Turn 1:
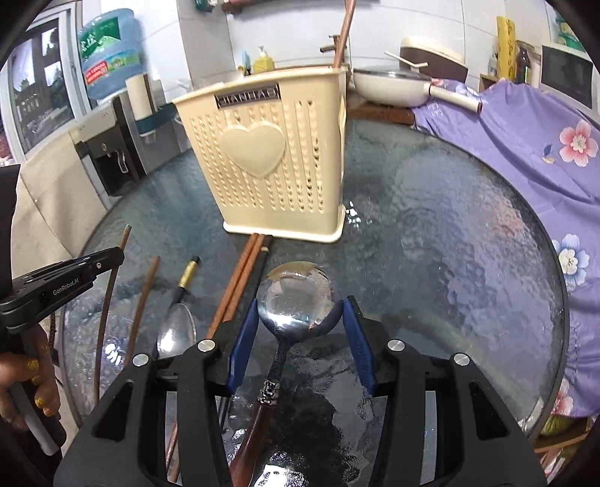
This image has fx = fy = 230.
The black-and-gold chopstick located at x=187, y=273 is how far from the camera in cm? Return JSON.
{"result_cm": 20.8}
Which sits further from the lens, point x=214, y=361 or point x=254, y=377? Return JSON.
{"result": "point x=254, y=377"}
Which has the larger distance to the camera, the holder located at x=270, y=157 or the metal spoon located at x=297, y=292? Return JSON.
{"result": "holder"}
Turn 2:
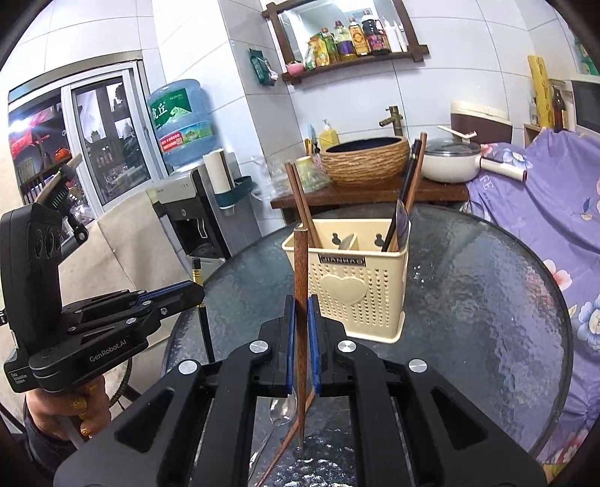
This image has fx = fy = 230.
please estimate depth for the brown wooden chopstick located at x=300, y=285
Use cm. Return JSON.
{"result_cm": 12.1}
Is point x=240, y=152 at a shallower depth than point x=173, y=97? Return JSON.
{"result": false}
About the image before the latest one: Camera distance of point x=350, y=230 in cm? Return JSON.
{"result_cm": 23.6}
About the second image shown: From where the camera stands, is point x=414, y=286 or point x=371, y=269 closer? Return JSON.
{"result": "point x=371, y=269"}
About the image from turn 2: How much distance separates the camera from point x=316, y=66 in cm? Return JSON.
{"result_cm": 88.8}
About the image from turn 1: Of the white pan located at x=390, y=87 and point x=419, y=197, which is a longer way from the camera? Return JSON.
{"result": "white pan located at x=390, y=87"}
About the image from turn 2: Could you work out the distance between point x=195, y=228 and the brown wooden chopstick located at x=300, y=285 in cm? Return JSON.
{"result_cm": 104.6}
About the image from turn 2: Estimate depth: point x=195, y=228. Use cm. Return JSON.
{"result_cm": 103.3}
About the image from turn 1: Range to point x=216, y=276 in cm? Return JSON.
{"result_cm": 21.2}
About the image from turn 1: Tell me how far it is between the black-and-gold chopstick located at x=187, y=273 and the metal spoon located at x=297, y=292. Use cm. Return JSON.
{"result_cm": 14.4}
